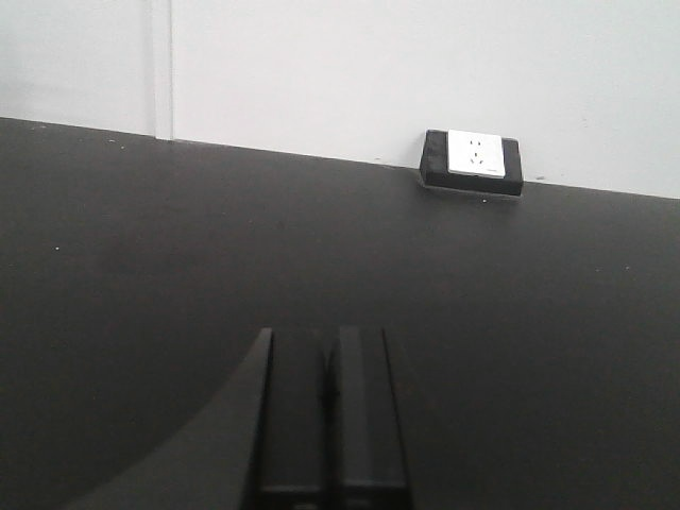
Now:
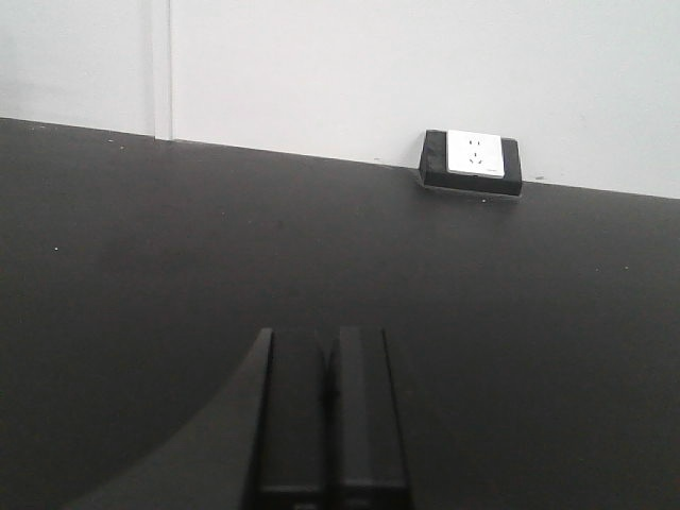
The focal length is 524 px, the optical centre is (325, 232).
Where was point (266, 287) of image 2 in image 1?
[265, 287]
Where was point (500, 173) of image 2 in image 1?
[501, 173]
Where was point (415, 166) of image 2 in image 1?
[416, 166]
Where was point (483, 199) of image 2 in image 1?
[484, 199]
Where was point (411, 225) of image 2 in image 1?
[412, 225]
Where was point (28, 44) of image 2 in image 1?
[28, 44]
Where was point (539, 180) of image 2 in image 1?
[539, 180]
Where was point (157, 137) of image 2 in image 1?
[158, 137]
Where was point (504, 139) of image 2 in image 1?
[504, 139]
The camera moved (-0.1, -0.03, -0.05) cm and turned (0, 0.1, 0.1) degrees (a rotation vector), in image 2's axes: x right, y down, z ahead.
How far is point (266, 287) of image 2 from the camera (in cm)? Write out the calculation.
Match in image 1: (265, 287)
Lens distortion: small
With the camera's turn undone = (265, 287) rotated by (0, -0.1, -0.1) degrees = (264, 287)
Disparity in x = 264 - 266 = -2 px, too small to triangulate
Estimated depth: about 47.6 cm
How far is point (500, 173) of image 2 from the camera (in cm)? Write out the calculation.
Match in image 1: (501, 173)
Lens distortion: small
With the camera's turn undone = (501, 173) rotated by (0, -0.1, -0.1) degrees = (500, 173)
Disparity in x = 500 - 500 = 0 px, too small to triangulate
Estimated depth: about 78.8 cm
